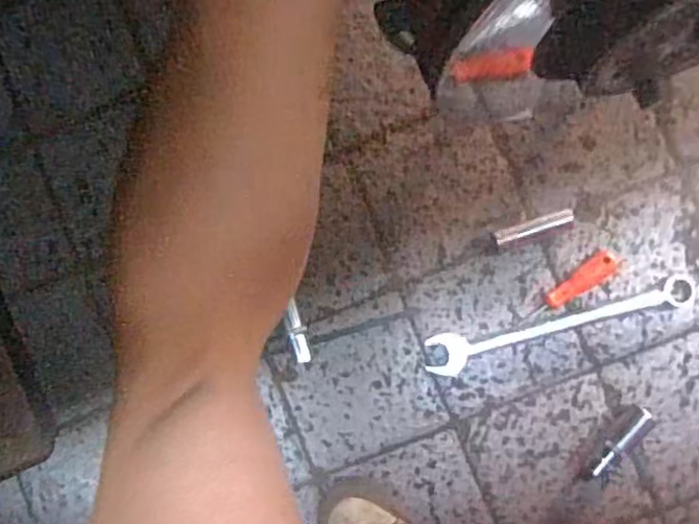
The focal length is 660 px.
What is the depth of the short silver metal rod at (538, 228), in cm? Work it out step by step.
Edge pixels: (494, 241), (574, 214)
Physical span parallel to the image plane ≈ 8.6 cm
Apparent span = √((574 − 494)² + (241 − 214)²) = 84 px
Depth = focal length × physical span / apparent span = 660 × 8.6 / 84 = 67.6 cm
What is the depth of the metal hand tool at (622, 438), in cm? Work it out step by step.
Edge pixels: (650, 411), (590, 476)
Physical span parallel to the image plane ≈ 8.7 cm
Apparent span = √((650 − 590)² + (476 − 411)²) = 88 px
Depth = focal length × physical span / apparent span = 660 × 8.7 / 88 = 65.2 cm
